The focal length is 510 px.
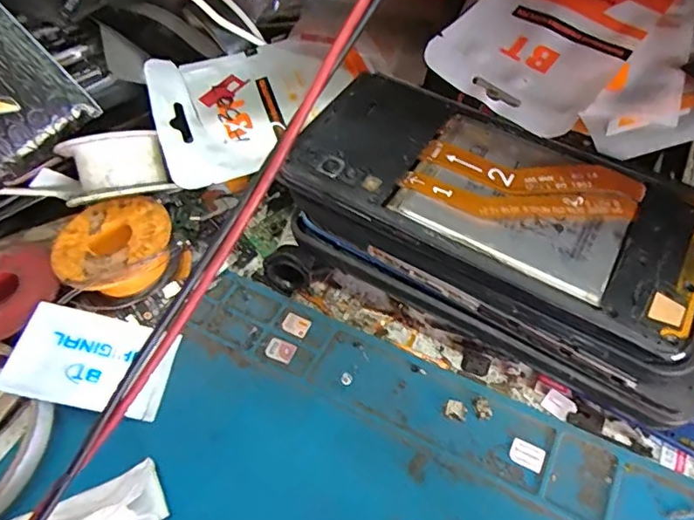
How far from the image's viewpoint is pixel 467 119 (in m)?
0.209

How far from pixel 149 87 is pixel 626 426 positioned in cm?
26.2

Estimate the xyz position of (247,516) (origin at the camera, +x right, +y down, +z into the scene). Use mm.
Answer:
(-37, 98, 199)

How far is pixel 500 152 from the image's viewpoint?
7.80 inches

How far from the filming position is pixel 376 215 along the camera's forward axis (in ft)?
0.606

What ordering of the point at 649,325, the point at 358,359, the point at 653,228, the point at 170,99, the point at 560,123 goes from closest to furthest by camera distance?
the point at 649,325 → the point at 653,228 → the point at 560,123 → the point at 358,359 → the point at 170,99

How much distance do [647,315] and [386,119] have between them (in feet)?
0.401

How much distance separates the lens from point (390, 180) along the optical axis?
19.2 cm

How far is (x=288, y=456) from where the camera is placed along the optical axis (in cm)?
21.1

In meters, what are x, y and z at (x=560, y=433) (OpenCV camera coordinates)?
(0.085, 0.069, 0.200)

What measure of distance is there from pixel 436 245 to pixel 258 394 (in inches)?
4.17

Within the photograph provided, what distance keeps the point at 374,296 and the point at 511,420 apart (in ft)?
0.272

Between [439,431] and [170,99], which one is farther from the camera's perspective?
[170,99]

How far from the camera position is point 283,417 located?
220mm

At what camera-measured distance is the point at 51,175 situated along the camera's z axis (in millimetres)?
277

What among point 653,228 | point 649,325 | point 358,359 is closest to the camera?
point 649,325

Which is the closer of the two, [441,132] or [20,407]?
[441,132]

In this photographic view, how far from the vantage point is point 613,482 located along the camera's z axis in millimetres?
188

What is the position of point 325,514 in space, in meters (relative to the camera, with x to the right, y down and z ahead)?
(-0.008, 0.096, 0.196)

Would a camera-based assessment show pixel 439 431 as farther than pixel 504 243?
Yes

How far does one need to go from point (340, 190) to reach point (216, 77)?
0.417 feet

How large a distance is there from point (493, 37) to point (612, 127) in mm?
68

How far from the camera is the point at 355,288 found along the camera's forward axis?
9.86 inches
